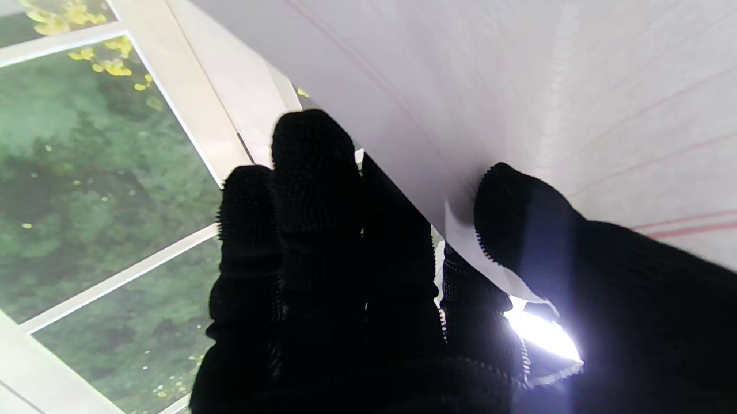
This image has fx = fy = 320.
How far is the surface at (481, 344) to the surface at (166, 259)? Tell me briefly.
Answer:
The straight-line distance between the surface at (481, 344) and the surface at (166, 259) is 14.1 inches.
Let me know the depth of the surface at (166, 259). Tell me briefly.
Answer:
The range from the camera to the surface at (166, 259) is 13.5 inches.
how about the surface at (481, 344), is it farther than 8 inches from the camera
(Y/N)
Answer:
N
dist the surface at (12, 348) to the surface at (178, 114)? Tell me briefly.
Answer:
Straight-line distance, the surface at (12, 348) to the surface at (178, 114): 10.7 inches.
Of the surface at (95, 81) and the surface at (178, 114), is the latter farther from the camera? (Y/N)
Answer:
Y
